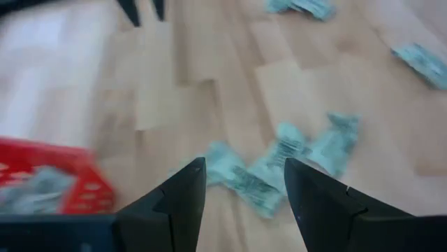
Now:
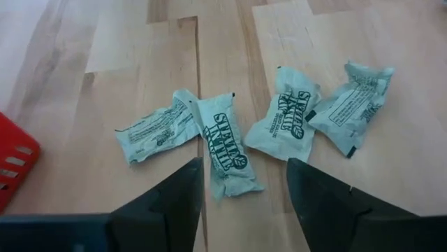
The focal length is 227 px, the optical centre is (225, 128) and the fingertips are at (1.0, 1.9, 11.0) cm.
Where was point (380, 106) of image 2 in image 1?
[356, 141]
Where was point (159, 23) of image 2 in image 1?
[185, 86]
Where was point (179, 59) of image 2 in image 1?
[205, 116]
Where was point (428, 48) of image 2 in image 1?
[388, 94]
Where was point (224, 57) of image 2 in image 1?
[239, 111]
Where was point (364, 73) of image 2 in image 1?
[342, 119]
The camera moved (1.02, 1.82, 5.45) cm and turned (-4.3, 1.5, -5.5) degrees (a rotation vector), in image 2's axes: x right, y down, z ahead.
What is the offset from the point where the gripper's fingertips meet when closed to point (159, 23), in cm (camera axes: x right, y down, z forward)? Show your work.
Match in image 1: (185, 86)
Lens distortion: small
With the camera's turn undone = (185, 86) rotated by (4.3, -1.5, 5.5) degrees = (183, 64)
Disparity in y = 64 − 23 = 41 px
Pixels from centre = 64 − 128 = -64 px
Depth = (focal length × move down − pixels from centre × move ahead) ÷ disparity = (227 × 1.82 − (-64) × 5.45) ÷ 41 = (413.14 − (-348.8)) ÷ 41 = 761.94 ÷ 41 = 18.6 cm
Right of the camera = (x − centre x) × depth ÷ focal length = (159 − 225) × 18.6 ÷ 227 = -5.4 cm
Down from the camera = (y − centre y) × depth ÷ focal length = (23 − 128) × 18.6 ÷ 227 = -8.6 cm
Offset = (right, down, depth) − fingertips = (-5.4, -8.6, 18.6) − (1.0, 1.9, 11.0) = (-6.4, -10.5, 7.6) cm
Between the fingers? no
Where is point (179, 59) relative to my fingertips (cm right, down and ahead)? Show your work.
Match in image 1: (205, 116)
Lens distortion: small
With the camera's turn undone = (205, 116) rotated by (4.3, -1.5, 5.5) degrees = (201, 97)
Disparity in y = 97 − 59 = 38 px
Pixels from centre = 97 − 128 = -31 px
Depth = (focal length × move down − pixels from centre × move ahead) ÷ disparity = (227 × 1.82 − (-31) × 5.45) ÷ 38 = (413.14 − (-168.95)) ÷ 38 = 582.09 ÷ 38 = 15.3 cm
Right of the camera = (x − centre x) × depth ÷ focal length = (179 − 225) × 15.3 ÷ 227 = -3.1 cm
Down from the camera = (y − centre y) × depth ÷ focal length = (59 − 128) × 15.3 ÷ 227 = -4.7 cm
Offset = (right, down, depth) − fingertips = (-3.1, -4.7, 15.3) − (1.0, 1.9, 11.0) = (-4.1, -6.6, 4.3) cm
Between the fingers? no
